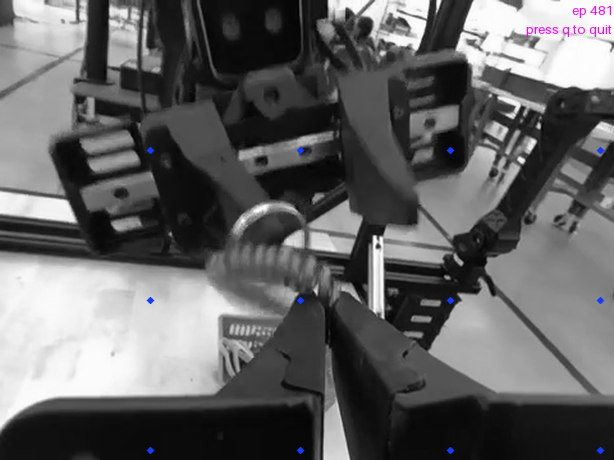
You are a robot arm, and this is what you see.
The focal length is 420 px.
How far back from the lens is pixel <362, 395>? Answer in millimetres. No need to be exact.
72 mm

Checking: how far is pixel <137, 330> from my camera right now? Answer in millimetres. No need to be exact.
534 mm

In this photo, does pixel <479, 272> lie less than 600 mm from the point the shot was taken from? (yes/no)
no

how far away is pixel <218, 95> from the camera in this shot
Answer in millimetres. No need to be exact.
189 mm

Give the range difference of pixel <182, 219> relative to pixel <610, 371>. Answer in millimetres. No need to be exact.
-1985 mm

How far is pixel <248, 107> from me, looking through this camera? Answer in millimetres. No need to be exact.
186 mm

